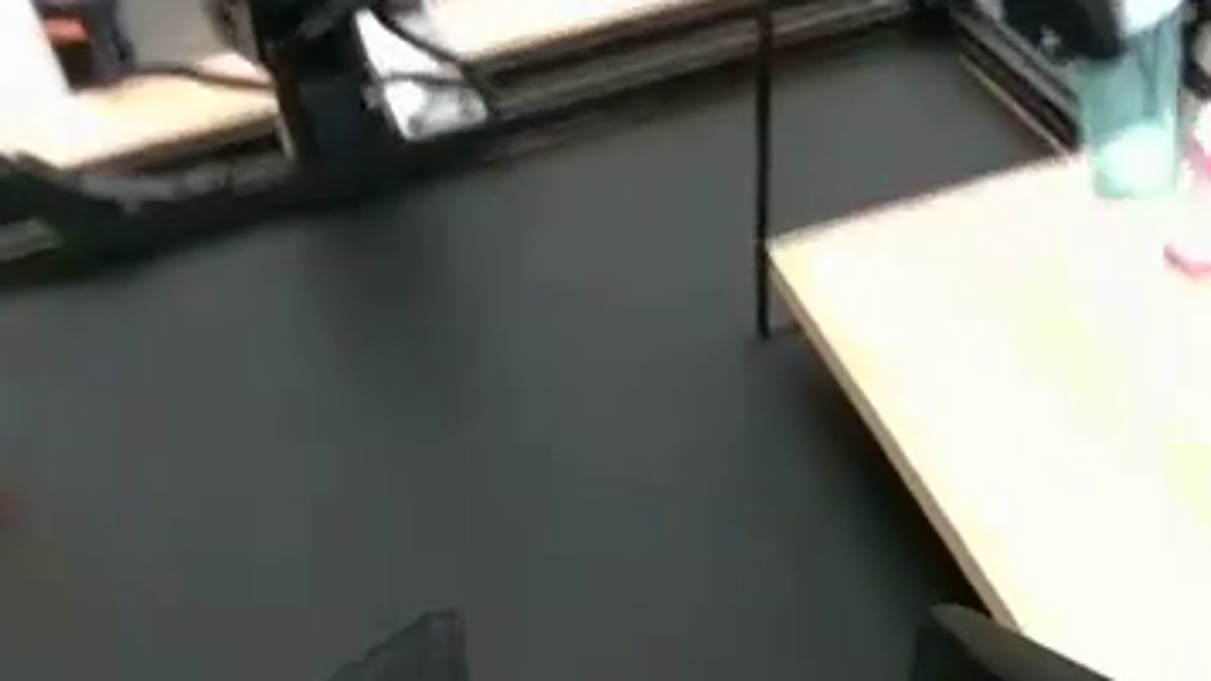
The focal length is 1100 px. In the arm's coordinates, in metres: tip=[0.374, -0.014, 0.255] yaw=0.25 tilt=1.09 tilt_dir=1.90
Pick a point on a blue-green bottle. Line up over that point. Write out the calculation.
Blue-green bottle: at (1134, 80)
Going straight down, the gripper lands: below the image
Error right in the image ≈ 0.115 m
Error up in the image ≈ 0.187 m
Image right, in the arm's axes = (cos(yaw), sin(yaw)) = (cos(0.25), sin(0.25)) = (0.969, 0.247)
Image up, in the arm's axes = (-sin(yaw), cos(yaw)) = (-0.247, 0.969)
Move = error right * image right + error up * image up = 0.115 * (0.969, 0.247) + 0.187 * (-0.247, 0.969) = (0.065, 0.210) m
Target = tip + move = (0.374, -0.014) + (0.065, 0.210) = (0.439, 0.196) m
Distance to move = sqrt(0.065^2 + 0.210^2) = 0.220 m
Already lined up (within 0.02 m)? 0.220 >= 0.02, so no
